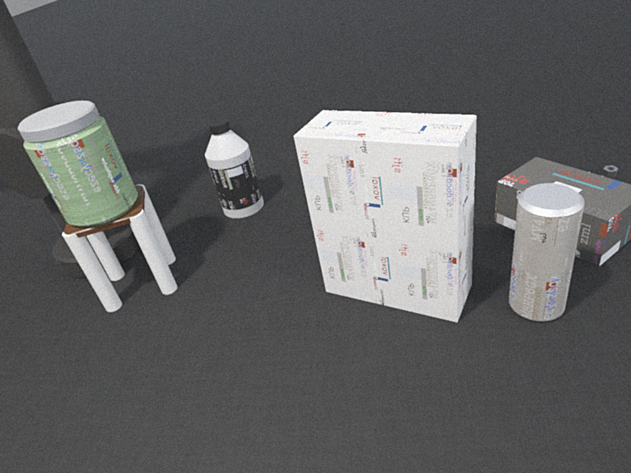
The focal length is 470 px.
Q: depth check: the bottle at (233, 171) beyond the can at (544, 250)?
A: Yep.
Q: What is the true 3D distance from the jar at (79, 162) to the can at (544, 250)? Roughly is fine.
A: 467 mm.
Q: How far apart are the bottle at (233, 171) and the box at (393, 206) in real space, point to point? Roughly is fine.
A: 322 mm.
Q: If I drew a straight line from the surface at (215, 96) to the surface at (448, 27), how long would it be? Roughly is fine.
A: 739 mm.
